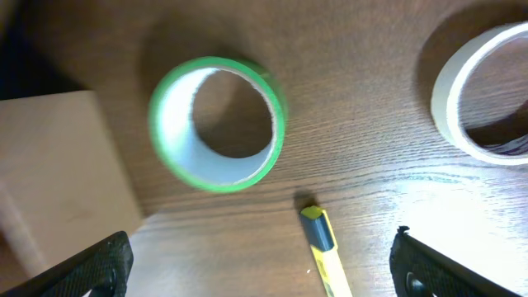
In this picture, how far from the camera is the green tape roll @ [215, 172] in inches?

The camera sees the green tape roll @ [215, 172] at a depth of 8.1 inches.

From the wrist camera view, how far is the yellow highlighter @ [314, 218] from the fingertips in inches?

The Euclidean distance from the gripper fingertips to the yellow highlighter is 5.3 inches.

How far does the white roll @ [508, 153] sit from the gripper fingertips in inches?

Measured from the fingertips, the white roll @ [508, 153] is 7.9 inches away.

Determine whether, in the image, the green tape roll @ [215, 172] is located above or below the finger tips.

In the image, the green tape roll @ [215, 172] is above the finger tips.

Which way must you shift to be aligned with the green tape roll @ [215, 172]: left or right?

To reach the green tape roll @ [215, 172], the hand has to go left.

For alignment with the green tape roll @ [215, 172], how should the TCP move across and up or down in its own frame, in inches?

The alignment correction needed for the green tape roll @ [215, 172] in the gripper's frame is 1.4 inches left and 1.3 inches down.

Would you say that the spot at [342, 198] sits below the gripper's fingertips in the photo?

No.

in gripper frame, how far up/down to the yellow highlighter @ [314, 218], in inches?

In the gripper frame, the vertical correction needed to align with the yellow highlighter @ [314, 218] is 2.9 inches down.

